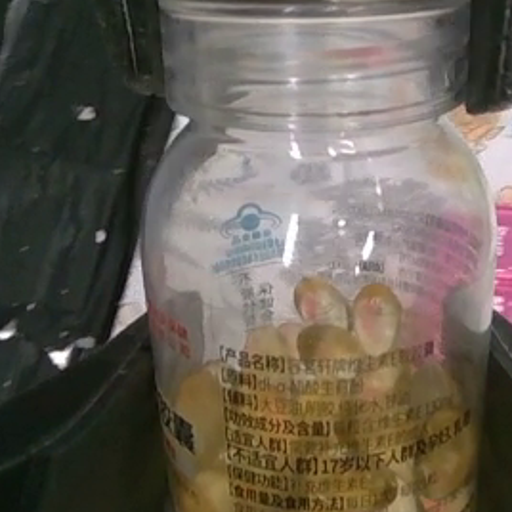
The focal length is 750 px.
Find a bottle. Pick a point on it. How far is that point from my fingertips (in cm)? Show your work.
Where the fingertips would meet: at (326, 313), depth: about 14.9 cm
Bottle: at (318, 232), depth: about 9.1 cm
Ahead = object depth - fingertip depth = 9.1 - 14.9 = -5.8 cm
Right of the fingertips: about 0.0 cm
Down from the fingertips: about -1.7 cm
Straight-line distance = sqrt(ahead^2 + right^2 + down^2) = sqrt((-5.8)^2 + 0.0^2 + (-1.7)^2) = 6.0 cm
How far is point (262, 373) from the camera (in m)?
0.094
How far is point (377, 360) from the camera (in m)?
0.094
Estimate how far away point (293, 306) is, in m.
0.092
